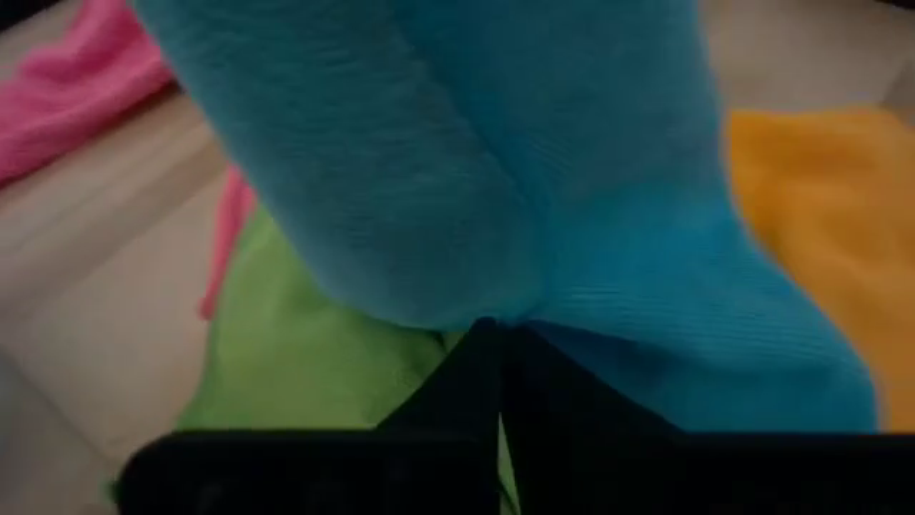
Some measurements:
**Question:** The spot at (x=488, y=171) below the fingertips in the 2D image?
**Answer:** No.

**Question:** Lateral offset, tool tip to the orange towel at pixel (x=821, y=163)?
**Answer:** Right: 14.5 centimetres.

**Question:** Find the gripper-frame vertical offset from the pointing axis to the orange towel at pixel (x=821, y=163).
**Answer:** Up: 2.8 centimetres.

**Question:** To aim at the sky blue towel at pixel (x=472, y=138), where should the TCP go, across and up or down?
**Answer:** Left: 0.8 centimetres, then up: 4.7 centimetres.

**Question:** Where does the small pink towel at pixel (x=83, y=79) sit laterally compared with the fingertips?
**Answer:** Left: 26.2 centimetres.

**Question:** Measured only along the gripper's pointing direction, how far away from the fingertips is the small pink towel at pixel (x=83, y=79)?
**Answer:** 23.0 centimetres.

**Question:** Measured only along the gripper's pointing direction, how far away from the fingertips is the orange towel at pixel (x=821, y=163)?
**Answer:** 10.4 centimetres.

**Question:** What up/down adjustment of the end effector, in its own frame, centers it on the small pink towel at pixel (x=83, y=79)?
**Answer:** Up: 6.5 centimetres.

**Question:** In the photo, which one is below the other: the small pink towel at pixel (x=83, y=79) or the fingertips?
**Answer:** The fingertips.

